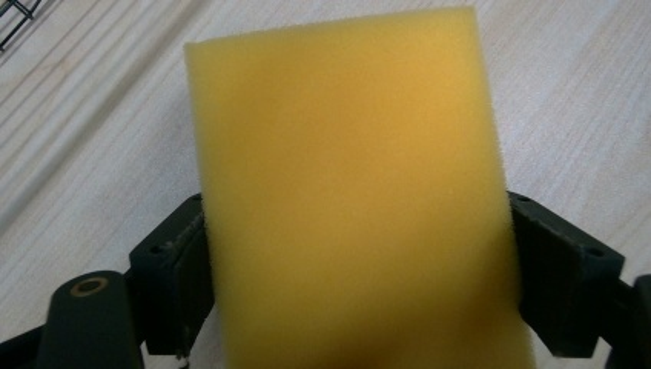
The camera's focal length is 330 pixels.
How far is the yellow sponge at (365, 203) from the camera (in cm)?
7.6
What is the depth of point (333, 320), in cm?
7.2
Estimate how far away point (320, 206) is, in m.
0.071
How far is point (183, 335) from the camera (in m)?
0.066
